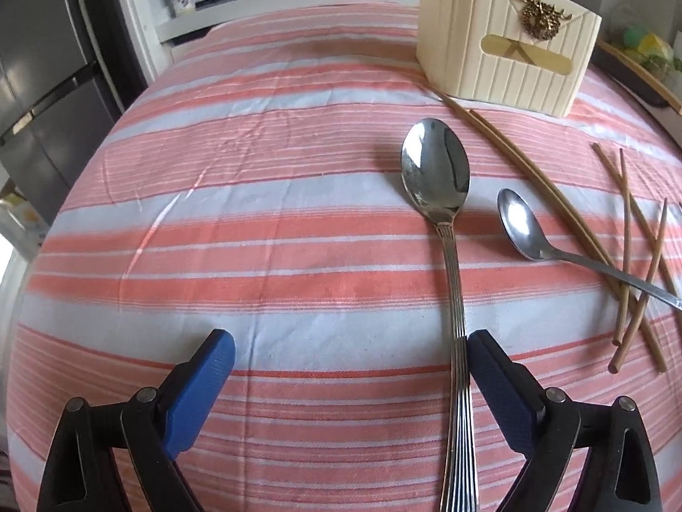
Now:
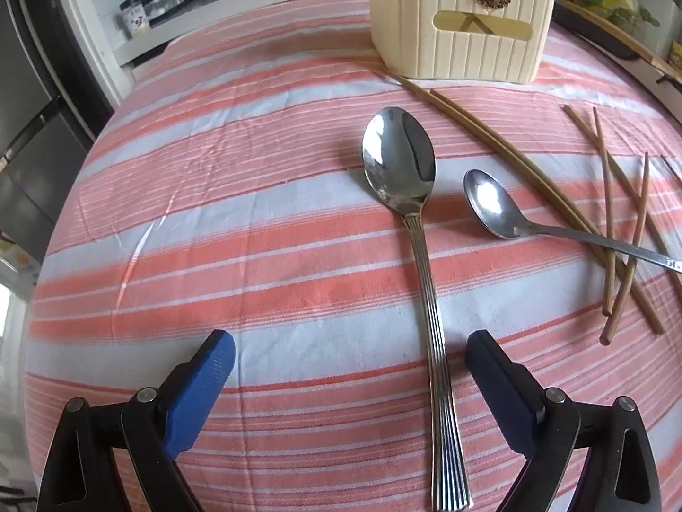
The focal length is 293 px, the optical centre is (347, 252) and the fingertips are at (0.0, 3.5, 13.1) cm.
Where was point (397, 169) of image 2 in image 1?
[434, 177]
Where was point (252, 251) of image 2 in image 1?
[280, 236]
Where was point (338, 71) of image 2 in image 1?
[381, 78]
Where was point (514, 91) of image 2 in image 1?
[548, 122]
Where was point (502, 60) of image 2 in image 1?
[540, 91]
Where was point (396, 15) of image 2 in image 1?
[446, 33]
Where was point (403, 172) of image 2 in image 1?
[439, 182]
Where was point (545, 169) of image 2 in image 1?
[571, 200]
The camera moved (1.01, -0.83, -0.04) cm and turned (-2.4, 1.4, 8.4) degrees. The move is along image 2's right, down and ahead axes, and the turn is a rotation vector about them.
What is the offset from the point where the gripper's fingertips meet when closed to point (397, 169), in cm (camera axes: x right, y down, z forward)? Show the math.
Same point in image 1: (434, 177)
Lens distortion: too large to triangulate
Depth ≈ 15.0 cm
Right of the camera ≈ 2.6 cm
Down from the camera ≈ -4.4 cm
Offset = (right, down, depth) - fingertips = (2.6, -4.4, 15.0) - (0.0, 3.5, 13.1) = (2.6, -7.9, 1.9) cm
Is that point where the fingertips would close? no
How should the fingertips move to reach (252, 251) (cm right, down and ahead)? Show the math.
Same point in image 1: (280, 236)
Lens distortion: too large to triangulate
Depth ≈ 14.2 cm
Right of the camera ≈ -4.8 cm
Down from the camera ≈ 0.0 cm
Offset = (right, down, depth) - fingertips = (-4.8, 0.0, 14.2) - (0.0, 3.5, 13.1) = (-4.8, -3.5, 1.1) cm
Is that point where the fingertips would close? no
